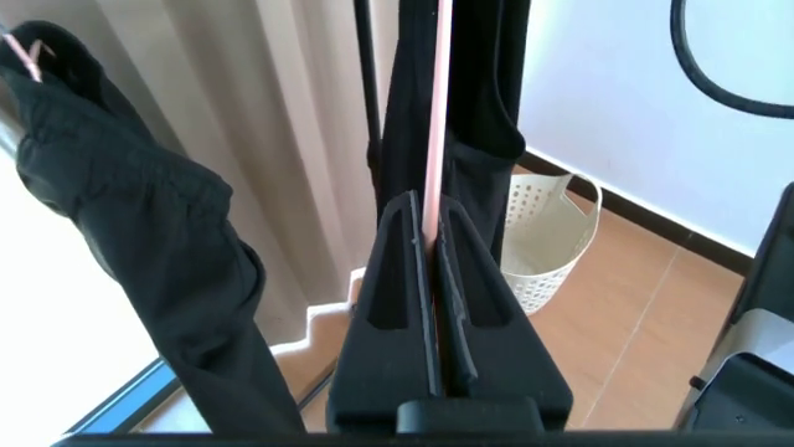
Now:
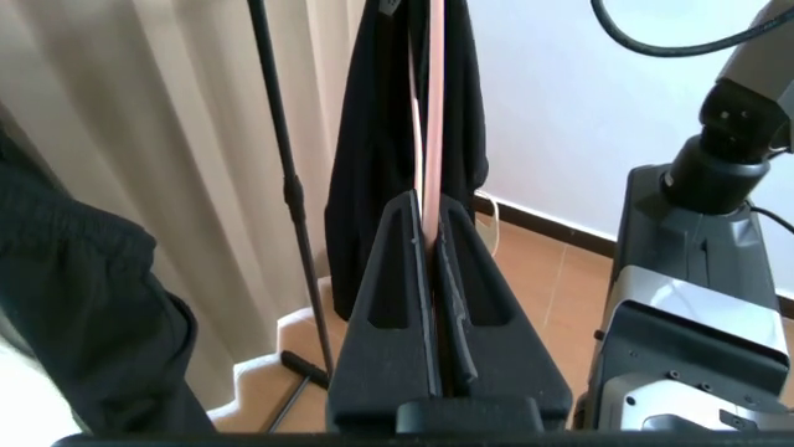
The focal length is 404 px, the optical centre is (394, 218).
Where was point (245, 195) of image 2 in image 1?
[336, 149]
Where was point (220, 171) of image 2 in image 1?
[315, 123]
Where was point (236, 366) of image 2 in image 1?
[310, 308]
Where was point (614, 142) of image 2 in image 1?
[772, 137]
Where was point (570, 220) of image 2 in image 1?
[688, 220]
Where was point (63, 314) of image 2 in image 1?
[138, 258]
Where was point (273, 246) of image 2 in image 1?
[358, 202]
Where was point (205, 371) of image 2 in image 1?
[281, 309]
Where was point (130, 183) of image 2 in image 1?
[232, 126]
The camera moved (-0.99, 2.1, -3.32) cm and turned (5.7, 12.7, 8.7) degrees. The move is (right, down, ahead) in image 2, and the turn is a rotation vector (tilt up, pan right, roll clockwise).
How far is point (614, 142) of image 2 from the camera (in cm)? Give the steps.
Same point in image 1: (772, 137)
Lens distortion: small
Without the rotation = (772, 137) rotated by (-5.7, -12.7, -8.7) degrees = (616, 146)
Shift in y = 146 − 142 = 4 px, too small to triangulate
Depth ≈ 127.6 cm
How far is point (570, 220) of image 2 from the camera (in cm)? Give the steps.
Same point in image 1: (688, 220)
Lens distortion: small
Without the rotation = (688, 220) rotated by (-5.7, -12.7, -8.7) degrees = (569, 225)
Shift in y = 225 − 220 = 5 px, too small to triangulate
Depth ≈ 152.8 cm
